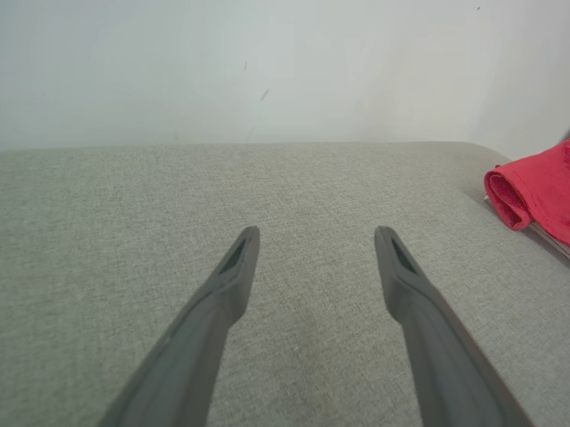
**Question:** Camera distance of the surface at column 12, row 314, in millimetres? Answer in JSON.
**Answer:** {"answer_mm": 116}

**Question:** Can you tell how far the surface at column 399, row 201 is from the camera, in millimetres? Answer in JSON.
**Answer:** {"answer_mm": 248}

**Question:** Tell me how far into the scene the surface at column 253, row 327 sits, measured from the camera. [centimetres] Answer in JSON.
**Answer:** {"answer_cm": 12.9}

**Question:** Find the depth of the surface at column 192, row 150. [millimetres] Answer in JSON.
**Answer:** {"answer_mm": 263}

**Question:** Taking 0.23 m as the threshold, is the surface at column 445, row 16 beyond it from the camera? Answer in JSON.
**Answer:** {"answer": true}

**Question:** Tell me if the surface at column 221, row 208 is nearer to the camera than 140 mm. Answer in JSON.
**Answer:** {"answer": false}

